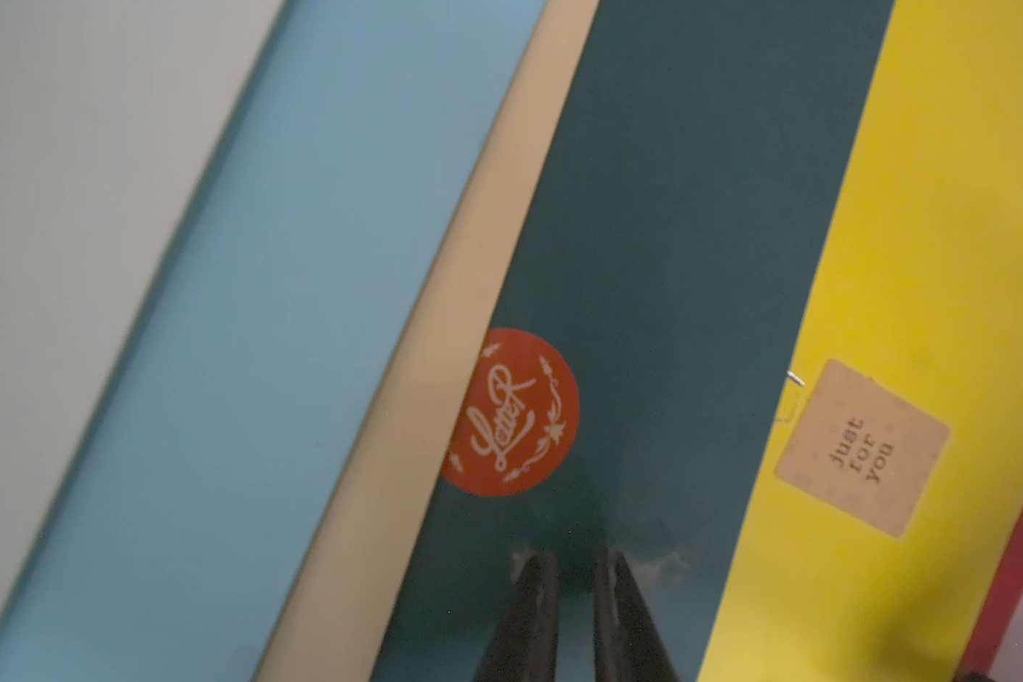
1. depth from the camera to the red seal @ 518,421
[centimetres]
8.9 centimetres
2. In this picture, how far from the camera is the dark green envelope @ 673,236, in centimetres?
9.5 centimetres
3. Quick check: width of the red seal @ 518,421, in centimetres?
2.1 centimetres
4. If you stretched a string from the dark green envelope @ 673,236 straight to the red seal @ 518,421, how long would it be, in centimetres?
4.4 centimetres
